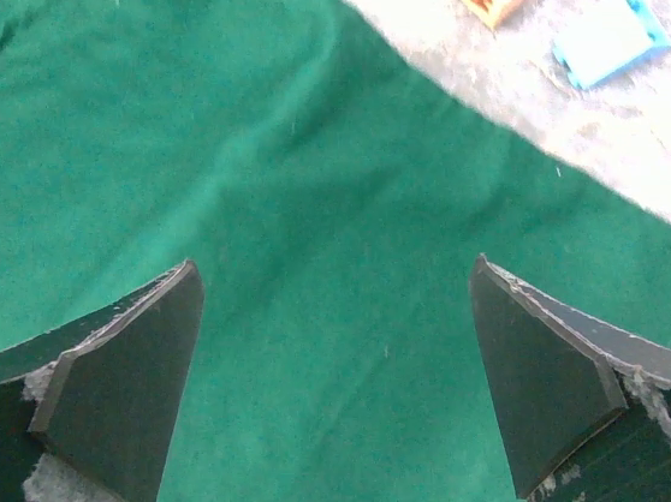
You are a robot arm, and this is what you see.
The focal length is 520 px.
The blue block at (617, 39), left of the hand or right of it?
right
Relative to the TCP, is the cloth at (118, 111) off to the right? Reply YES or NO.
NO
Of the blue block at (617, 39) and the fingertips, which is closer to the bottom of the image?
the fingertips
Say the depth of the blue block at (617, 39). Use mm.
268mm
